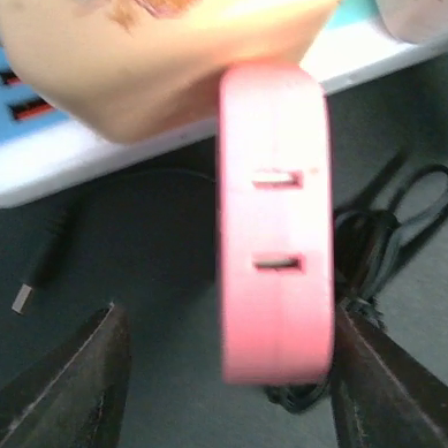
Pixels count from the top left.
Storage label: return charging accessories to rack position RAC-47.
What's the distance to the pink plug at [274, 234] from the camera position?
=> 0.072 m.
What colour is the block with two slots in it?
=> The block with two slots is pink.
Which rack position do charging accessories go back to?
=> RAC-47
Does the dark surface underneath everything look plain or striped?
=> Plain
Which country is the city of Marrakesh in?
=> Morocco
the pink plug at [274, 234] how wide
=> 0.018 m.
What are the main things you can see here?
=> Pink slotted block, black cables, peach-coloured rounded object
Check the length of the pink plug at [274, 234].
=> 0.054 m.
